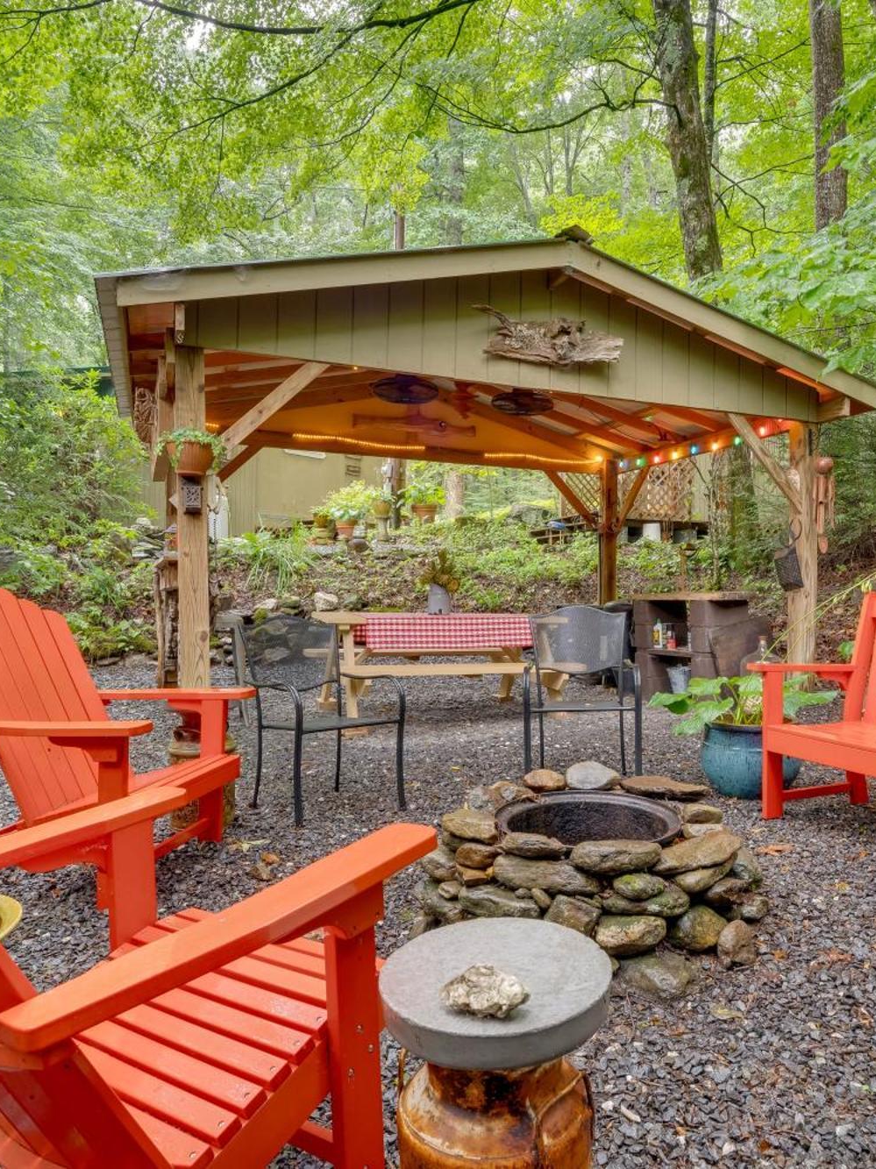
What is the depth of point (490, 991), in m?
1.11
